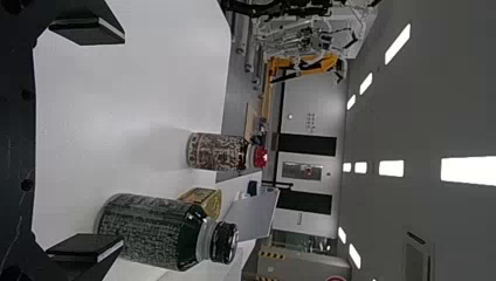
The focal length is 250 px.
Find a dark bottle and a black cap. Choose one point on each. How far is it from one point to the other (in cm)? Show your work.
Dark bottle: pixel (174, 237), depth ≈ 22.8 cm
Black cap: pixel (222, 245), depth ≈ 23.7 cm
Offset across the image ≈ 4.4 cm
Depth offset = 23.7 - 22.8 = 0.9 cm
Straight-line distance = √(offset across the image² + depth offset²) = √(4.4² + 0.9²) = 4.5 cm
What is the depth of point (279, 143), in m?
10.303
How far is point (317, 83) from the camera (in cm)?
998.3
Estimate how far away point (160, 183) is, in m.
0.363
